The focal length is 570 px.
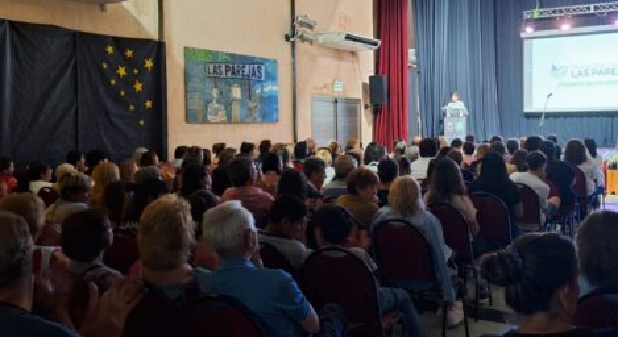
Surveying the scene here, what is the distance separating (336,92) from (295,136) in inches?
69.2

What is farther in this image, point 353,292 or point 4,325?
point 353,292

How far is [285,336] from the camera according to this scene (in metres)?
2.12

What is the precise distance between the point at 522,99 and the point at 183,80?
9089 millimetres

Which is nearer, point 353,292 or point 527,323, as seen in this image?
point 527,323

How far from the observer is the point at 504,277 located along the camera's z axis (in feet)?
5.16

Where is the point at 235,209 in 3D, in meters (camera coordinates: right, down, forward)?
(-0.28, 0.16, 2.21)

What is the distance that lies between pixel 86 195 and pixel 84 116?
3.95 metres

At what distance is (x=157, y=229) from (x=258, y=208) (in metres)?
1.69

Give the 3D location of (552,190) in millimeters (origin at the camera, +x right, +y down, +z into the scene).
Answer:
(2308, 208, 5224)

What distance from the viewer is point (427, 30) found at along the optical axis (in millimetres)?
14761

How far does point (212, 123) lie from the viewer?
9.03 metres

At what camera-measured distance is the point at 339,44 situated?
442 inches

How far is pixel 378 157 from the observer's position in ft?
21.6

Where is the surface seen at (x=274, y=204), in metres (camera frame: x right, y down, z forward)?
(-0.16, 0.18, 2.82)

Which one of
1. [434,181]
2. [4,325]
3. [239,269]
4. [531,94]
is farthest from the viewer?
[531,94]

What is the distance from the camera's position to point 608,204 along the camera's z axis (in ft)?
27.2

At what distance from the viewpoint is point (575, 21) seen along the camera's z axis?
12.7 m

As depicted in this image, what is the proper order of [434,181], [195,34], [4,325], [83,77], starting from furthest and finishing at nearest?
[195,34]
[83,77]
[434,181]
[4,325]

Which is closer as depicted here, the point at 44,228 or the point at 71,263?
the point at 71,263

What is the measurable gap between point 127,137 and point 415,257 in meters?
5.63

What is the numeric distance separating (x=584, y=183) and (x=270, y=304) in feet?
16.0

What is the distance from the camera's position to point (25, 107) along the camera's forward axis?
677cm
